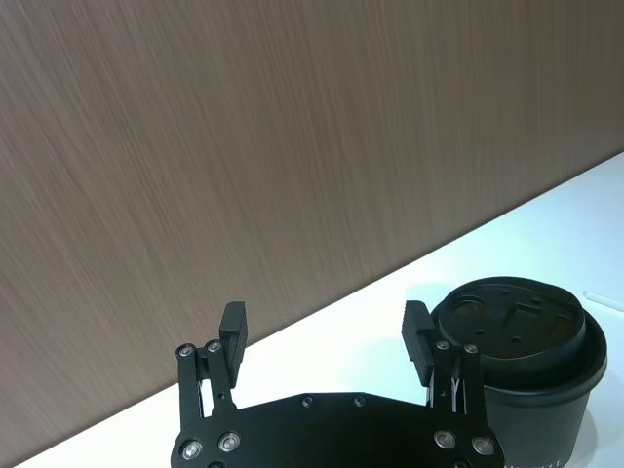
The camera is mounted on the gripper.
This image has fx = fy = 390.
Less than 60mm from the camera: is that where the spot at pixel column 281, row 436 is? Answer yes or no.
no

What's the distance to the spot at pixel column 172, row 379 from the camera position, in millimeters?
390mm

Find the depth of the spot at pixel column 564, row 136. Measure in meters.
0.537m

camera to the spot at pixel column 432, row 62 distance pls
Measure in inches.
16.2in

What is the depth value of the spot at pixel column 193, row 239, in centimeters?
35.7cm

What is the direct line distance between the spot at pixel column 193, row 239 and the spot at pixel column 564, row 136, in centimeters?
52.0cm

